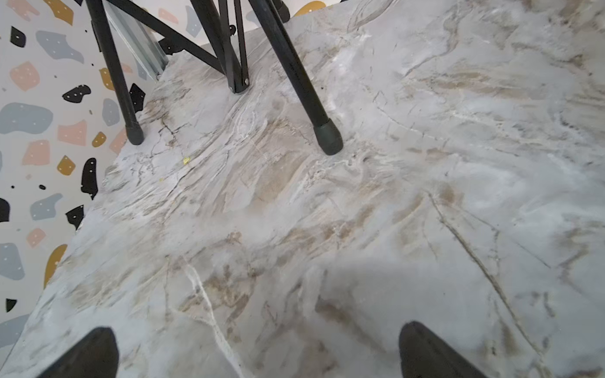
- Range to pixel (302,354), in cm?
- It's 17.2 cm away.
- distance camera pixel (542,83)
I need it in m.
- Roughly 0.237 m from the viewpoint.
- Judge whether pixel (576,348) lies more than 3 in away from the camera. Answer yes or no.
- Yes.
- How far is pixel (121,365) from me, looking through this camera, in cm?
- Depth: 18.8 cm.
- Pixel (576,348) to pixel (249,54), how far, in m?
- approx 0.382 m
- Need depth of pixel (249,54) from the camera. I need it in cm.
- Looks like 38.2 cm.
